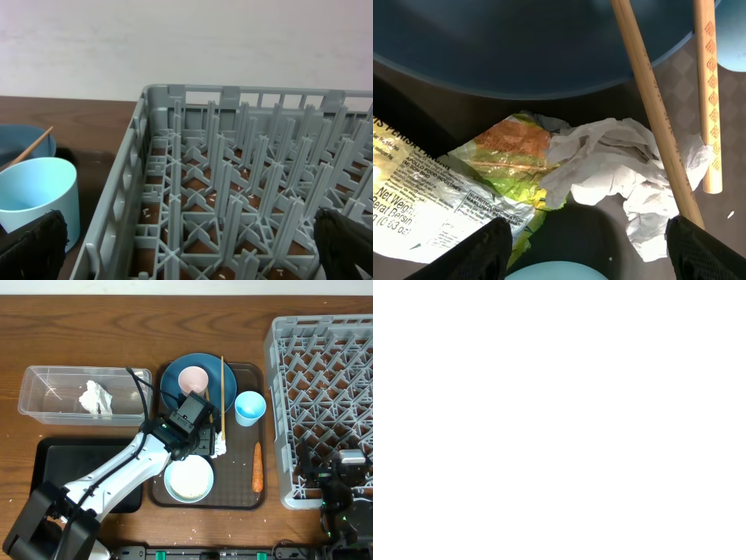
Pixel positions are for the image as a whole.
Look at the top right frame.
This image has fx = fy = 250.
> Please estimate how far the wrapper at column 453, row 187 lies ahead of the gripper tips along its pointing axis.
2.6 cm
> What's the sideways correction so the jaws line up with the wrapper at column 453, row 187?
left 6.2 cm
